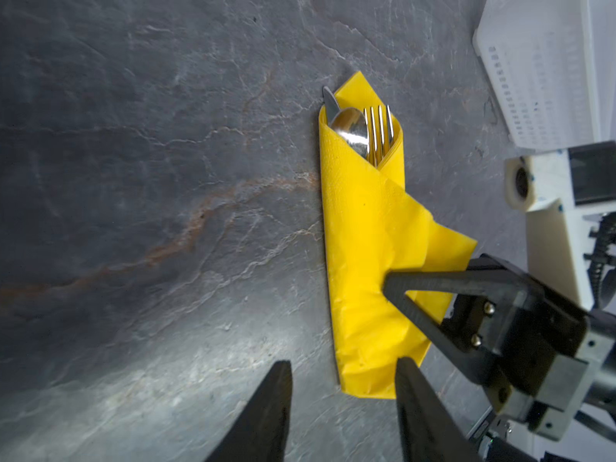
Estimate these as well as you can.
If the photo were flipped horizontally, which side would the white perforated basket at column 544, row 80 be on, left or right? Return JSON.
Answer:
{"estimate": "left"}
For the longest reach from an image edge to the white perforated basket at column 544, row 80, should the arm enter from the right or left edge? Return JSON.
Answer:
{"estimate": "left"}
